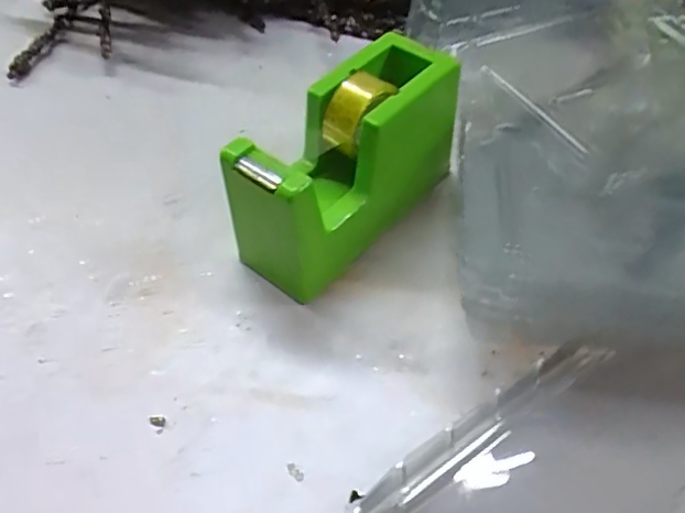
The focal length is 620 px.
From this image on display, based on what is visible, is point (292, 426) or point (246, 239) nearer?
point (292, 426)

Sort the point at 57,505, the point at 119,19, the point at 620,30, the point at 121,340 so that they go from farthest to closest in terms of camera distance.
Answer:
the point at 119,19, the point at 620,30, the point at 121,340, the point at 57,505

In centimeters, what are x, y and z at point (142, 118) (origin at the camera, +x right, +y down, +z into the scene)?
(-14.5, -10.0, 44.9)

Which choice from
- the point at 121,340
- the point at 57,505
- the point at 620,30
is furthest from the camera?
the point at 620,30

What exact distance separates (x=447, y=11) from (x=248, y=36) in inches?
6.46

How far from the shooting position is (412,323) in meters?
0.31

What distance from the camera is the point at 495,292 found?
26.2 cm

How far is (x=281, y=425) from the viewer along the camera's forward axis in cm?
27.7

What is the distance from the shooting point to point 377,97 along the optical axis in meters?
0.30

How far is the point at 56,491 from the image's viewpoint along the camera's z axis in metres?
0.26

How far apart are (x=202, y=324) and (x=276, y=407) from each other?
0.199 ft

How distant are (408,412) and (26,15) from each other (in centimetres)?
43.9

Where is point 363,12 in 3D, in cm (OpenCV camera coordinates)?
(1.7, -18.9, 48.1)

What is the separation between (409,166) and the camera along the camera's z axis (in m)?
0.33

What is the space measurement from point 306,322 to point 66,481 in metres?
0.13

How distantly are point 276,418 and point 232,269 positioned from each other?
92 mm

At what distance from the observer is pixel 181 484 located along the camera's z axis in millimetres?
260

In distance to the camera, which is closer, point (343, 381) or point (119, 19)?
point (343, 381)

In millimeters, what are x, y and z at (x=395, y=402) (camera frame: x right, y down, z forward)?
(24, 67, 284)

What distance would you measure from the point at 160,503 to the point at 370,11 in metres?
0.38

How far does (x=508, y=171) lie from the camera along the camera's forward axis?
0.33 metres

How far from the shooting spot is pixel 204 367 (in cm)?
29.6

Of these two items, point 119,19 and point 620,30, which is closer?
point 620,30
